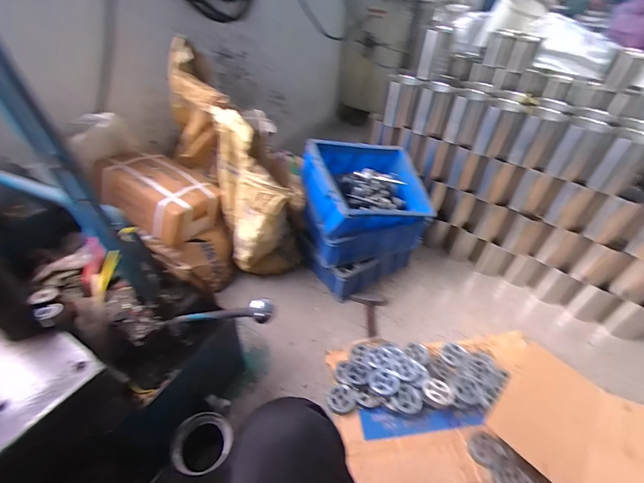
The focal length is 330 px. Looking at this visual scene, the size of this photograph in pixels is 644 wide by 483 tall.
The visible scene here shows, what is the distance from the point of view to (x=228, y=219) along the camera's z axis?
1176 millimetres

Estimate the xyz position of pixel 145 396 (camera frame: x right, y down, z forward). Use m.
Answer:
(-0.361, 0.319, 0.678)

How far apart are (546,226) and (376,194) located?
0.633 metres

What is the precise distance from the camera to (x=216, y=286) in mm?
1231

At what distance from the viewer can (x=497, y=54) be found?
1.275 meters

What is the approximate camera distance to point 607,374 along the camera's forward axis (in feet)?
4.029

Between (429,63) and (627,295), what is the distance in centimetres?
108.7

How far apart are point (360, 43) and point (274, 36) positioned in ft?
2.752

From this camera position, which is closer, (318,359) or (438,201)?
(318,359)

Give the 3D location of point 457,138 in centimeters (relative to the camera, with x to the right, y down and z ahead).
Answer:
(51.1, -39.0, 125.0)

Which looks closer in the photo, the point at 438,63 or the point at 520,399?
the point at 520,399

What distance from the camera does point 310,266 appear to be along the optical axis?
131.5cm

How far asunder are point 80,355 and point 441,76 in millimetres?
1430

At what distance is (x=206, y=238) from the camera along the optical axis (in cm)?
116.8

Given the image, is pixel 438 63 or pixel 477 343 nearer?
pixel 477 343

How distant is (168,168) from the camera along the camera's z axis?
122.1 cm

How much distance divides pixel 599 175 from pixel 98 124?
4.992ft

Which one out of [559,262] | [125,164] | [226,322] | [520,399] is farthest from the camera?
[559,262]

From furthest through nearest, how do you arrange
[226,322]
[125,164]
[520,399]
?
[125,164] → [520,399] → [226,322]

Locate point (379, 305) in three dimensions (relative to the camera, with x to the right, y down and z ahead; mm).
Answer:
(214, 236, 1226)

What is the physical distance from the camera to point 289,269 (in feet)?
4.361

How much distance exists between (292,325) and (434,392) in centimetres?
49.5

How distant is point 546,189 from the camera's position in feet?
3.756
